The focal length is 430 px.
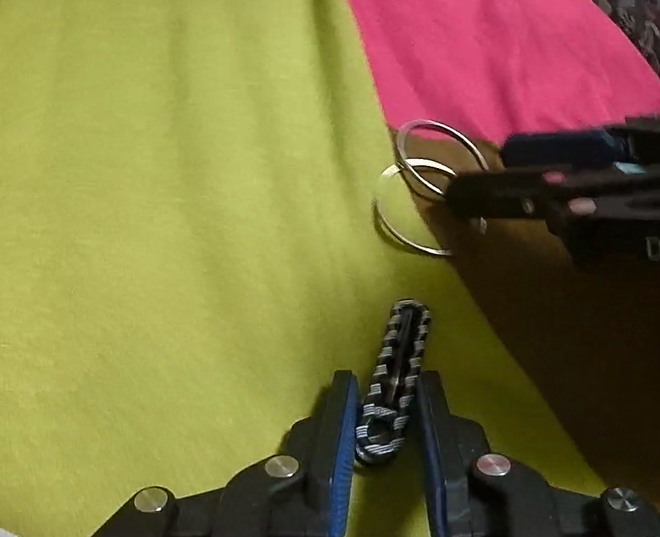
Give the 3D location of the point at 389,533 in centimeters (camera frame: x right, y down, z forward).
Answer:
(1.3, 6.8, 9.4)

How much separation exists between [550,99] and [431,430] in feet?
0.687

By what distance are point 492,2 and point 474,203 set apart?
0.564 ft

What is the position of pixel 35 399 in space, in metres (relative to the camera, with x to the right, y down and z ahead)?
(-0.072, 0.031, 0.082)

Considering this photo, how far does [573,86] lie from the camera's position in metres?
0.223

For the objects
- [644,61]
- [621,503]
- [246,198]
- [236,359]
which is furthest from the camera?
[644,61]

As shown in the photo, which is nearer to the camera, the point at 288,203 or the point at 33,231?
the point at 33,231

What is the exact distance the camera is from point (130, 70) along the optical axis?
0.452 feet

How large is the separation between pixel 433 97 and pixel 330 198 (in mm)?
78

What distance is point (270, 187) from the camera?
142 mm

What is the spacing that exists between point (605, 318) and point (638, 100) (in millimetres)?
231

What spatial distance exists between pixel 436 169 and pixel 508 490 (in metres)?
0.125

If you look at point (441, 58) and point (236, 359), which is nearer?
point (236, 359)

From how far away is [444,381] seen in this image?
124 millimetres

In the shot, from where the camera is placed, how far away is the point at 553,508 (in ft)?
0.197

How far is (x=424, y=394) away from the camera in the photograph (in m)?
0.104

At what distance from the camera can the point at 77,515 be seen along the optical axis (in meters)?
0.072

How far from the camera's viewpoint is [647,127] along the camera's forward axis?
12.6 cm

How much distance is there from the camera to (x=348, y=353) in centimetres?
12.3

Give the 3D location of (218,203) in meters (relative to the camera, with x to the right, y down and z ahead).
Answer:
(-0.036, -0.020, 0.133)

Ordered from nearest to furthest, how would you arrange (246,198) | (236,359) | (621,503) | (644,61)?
(621,503), (236,359), (246,198), (644,61)

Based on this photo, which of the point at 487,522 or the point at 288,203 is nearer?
the point at 487,522

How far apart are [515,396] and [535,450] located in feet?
0.063
